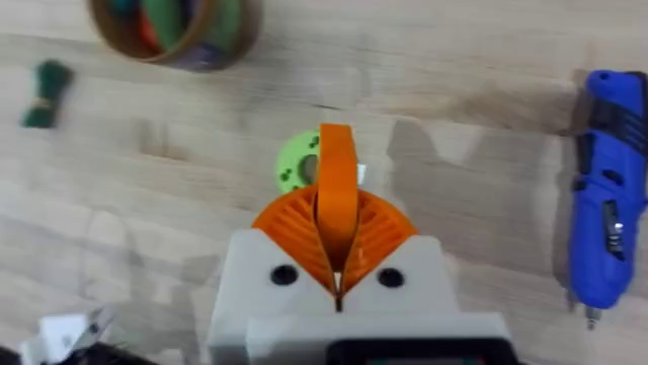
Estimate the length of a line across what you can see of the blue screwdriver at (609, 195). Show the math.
Physical span ≈ 20.1 cm
Edges: (603, 309), (617, 72)
Span in the image = √((617 - 603)² + (309 - 72)²) = 237 px
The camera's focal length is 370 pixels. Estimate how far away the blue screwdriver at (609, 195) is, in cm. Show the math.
Distance = focal length × physical span / span in the image = 370 × 20.1 / 237 = 31.4 cm
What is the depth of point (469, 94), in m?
0.37
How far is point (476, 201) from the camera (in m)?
0.38
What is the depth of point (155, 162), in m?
0.49
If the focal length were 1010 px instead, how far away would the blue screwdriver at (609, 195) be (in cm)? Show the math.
Distance = focal length × physical span / span in the image = 1010 × 20.1 / 237 = 85.7 cm
